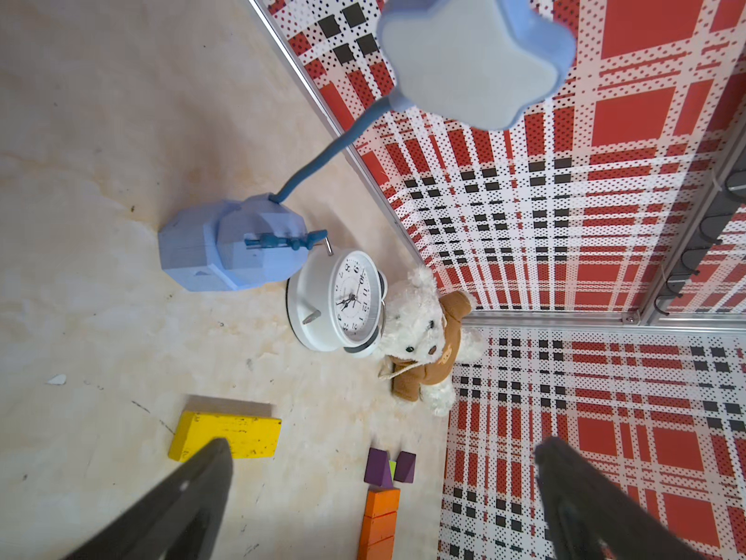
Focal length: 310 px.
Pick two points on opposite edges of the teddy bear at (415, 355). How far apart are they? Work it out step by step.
Real span ≈ 19.1 cm
Edge pixels: (393, 393), (454, 292)
Apparent span = √((454 − 393)² + (393 − 292)²) = 118 px
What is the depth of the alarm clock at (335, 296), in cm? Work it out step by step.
Real span ≈ 10.2 cm
Edge pixels: (328, 351), (342, 250)
Apparent span = √((342 − 328)² + (351 − 250)²) = 102 px
Depth = focal length × real span / apparent span = 310 × 10.2 / 102 = 31.0 cm
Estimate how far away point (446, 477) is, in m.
0.804
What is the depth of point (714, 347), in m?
0.692
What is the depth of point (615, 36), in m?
0.302
